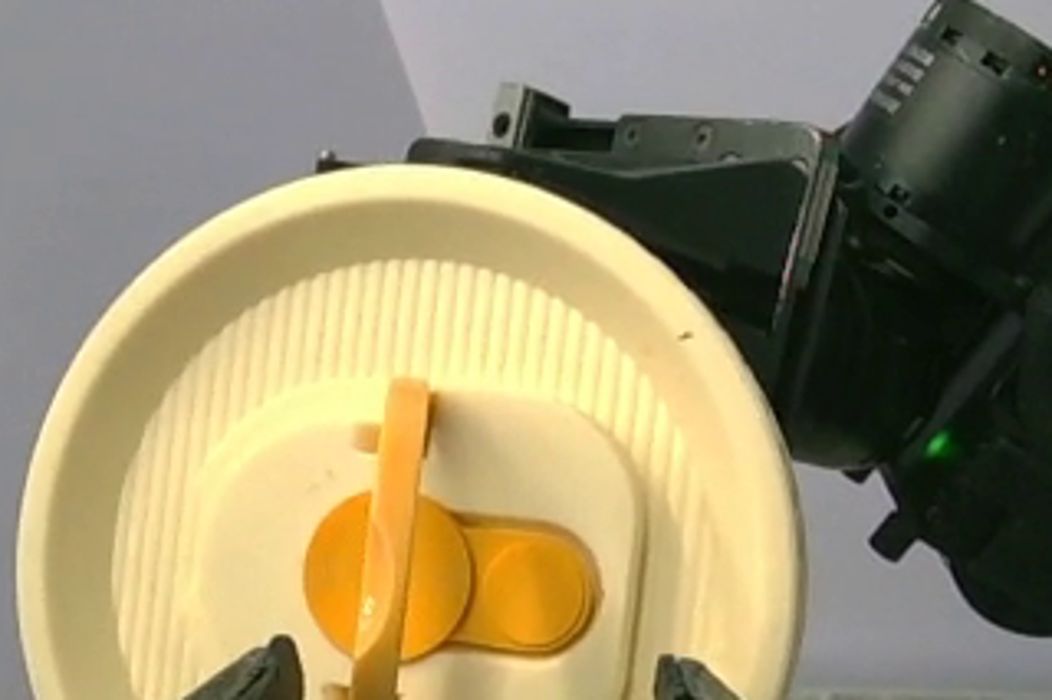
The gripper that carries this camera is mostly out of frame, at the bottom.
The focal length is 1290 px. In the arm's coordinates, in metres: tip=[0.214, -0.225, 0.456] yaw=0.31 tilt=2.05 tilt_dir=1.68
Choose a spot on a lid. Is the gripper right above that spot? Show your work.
Lid: pixel (409, 425)
Going straight down, the gripper lands: below the image
Gap right in the image: about -0.001 m
Gap up in the image: about 0.032 m
Image right, in the arm's axes = (cos(yaw), sin(yaw)) = (cos(0.31), sin(0.31)) = (0.952, 0.305)
Image up, in the arm's axes = (-sin(yaw), cos(yaw)) = (-0.305, 0.952)
Move = gap right * image right + gap up * image up = -0.001 * (0.952, 0.305) + 0.032 * (-0.305, 0.952) = (-0.011, 0.030) m
New position = tip + move = (0.214, -0.225) + (-0.011, 0.030) = (0.203, -0.195) m
Distance to move = sqrt((-0.011)^2 + 0.030^2) = 0.032 m
Lined up (within 0.02 m)? 0.032 >= 0.02, so no
